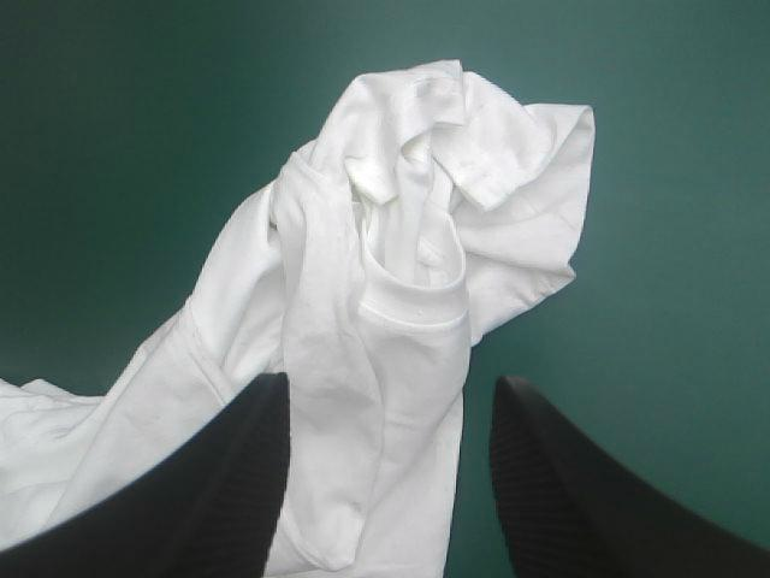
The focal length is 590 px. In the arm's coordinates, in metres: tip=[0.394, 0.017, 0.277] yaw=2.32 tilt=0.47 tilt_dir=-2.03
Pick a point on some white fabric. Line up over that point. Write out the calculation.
White fabric: at (424, 223)
Where the gripper would land: (448, 349)
Gap right in the picture: about -0.012 m
Gap up in the picture: about 0.064 m
Picture right, in the arm's axes = (cos(yaw), sin(yaw)) = (cos(2.32), sin(2.32)) = (-0.681, 0.732)
Picture up, in the arm's axes = (-sin(yaw), cos(yaw)) = (-0.732, -0.681)
Move = gap right * picture right + gap up * picture up = -0.012 * (-0.681, 0.732) + 0.064 * (-0.732, -0.681) = (-0.039, -0.052) m
Goal = tip + move = (0.394, 0.017) + (-0.039, -0.052) = (0.355, -0.035) m
Length of the move = sqrt((-0.039)^2 + (-0.052)^2) = 0.065 m
Lined up already (within 0.02 m)? 0.065 >= 0.02, so no
